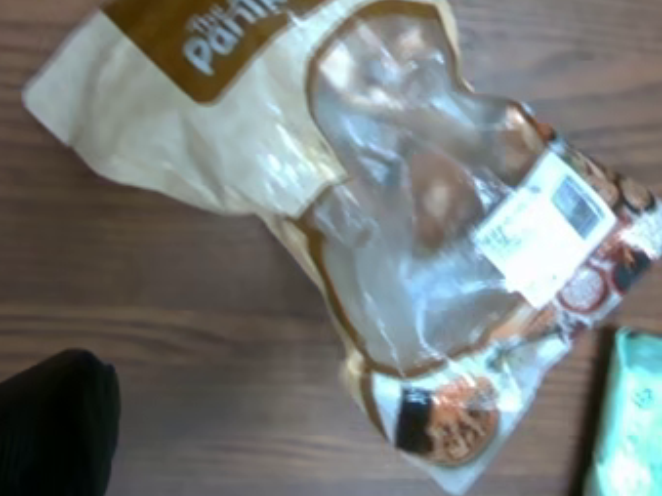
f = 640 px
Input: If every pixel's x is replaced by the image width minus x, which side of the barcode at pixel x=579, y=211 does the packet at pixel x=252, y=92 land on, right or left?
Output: Right.
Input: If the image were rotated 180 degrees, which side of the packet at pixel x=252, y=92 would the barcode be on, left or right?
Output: Left.
